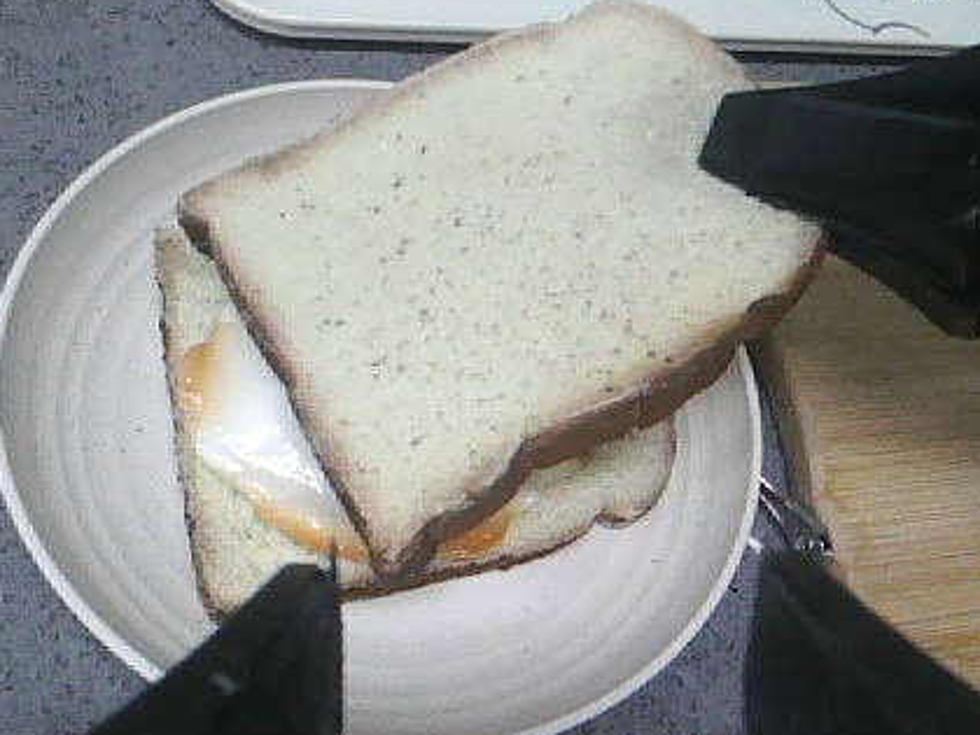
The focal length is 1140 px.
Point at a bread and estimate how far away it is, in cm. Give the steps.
Pixel: (488, 276)
Opposite edges: (291, 388), (696, 162)
Size in pixels = sqrt((696 - 291)^2 + (388 - 162)^2) = 464 px
Actual size: about 10.8 cm
Distance from the camera = focal length * actual size / size in pixels = 1140 * 10.8 / 464 = 26.5 cm
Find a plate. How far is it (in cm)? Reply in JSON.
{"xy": [488, 661], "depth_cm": 28.5}
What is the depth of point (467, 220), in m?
0.267
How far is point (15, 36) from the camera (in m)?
0.351
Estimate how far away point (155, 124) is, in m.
0.315
